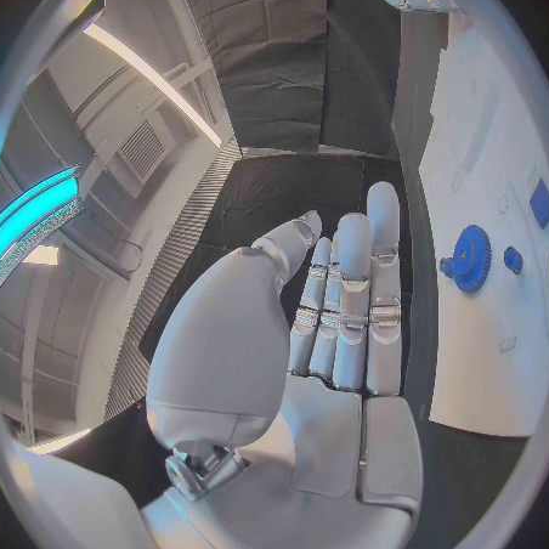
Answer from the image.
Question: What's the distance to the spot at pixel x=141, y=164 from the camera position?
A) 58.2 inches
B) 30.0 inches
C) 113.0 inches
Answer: A

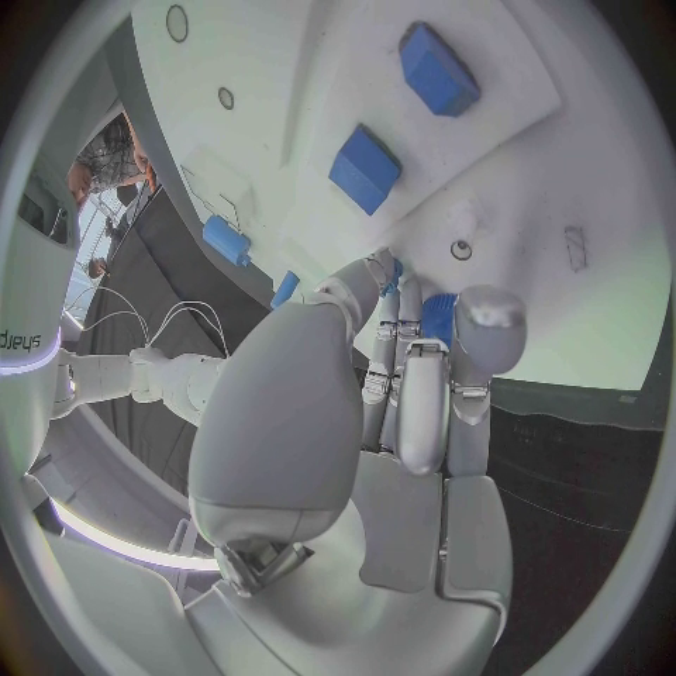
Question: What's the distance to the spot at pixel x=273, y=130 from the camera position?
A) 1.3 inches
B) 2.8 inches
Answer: B

